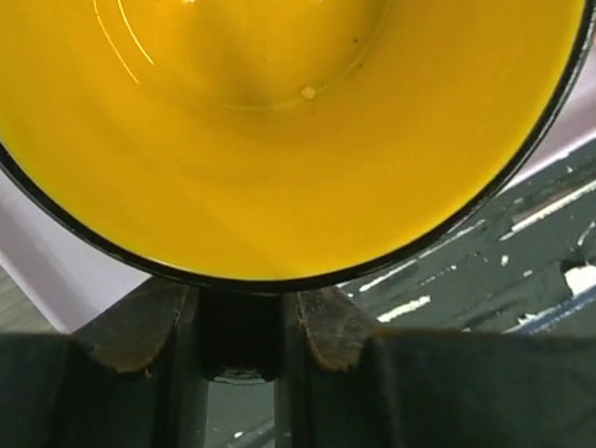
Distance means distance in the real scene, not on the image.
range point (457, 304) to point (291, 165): 4.9 inches
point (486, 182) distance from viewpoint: 3.4 inches
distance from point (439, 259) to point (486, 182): 4.8 inches
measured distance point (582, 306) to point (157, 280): 7.1 inches
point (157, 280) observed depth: 4.1 inches
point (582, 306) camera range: 8.9 inches
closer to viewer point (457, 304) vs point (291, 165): point (291, 165)
